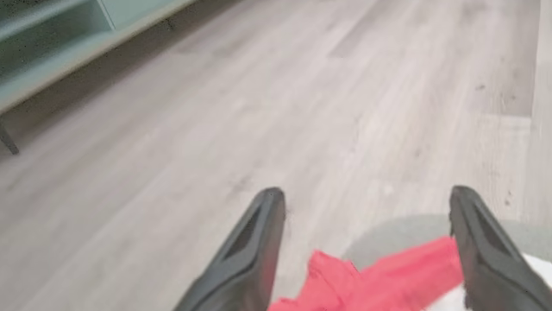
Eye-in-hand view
Answer this for the image: the spot at pixel column 493, row 148 closer to the camera than the pale wood floor at column 417, row 52? yes
Find the distance between the spot at pixel column 226, row 168 and the camera. I'd estimate 1169 millimeters.
What's the depth of the spot at pixel column 178, row 192 in this frame? The spot at pixel column 178, row 192 sits about 1143 millimeters away.
Depth check: which is nearer the camera, the long low cabinet at column 28, row 9 or the spot at pixel column 107, row 301? The spot at pixel column 107, row 301 is closer to the camera.
Camera distance of the spot at pixel column 12, row 187? The spot at pixel column 12, row 187 sits about 1364 millimeters away.
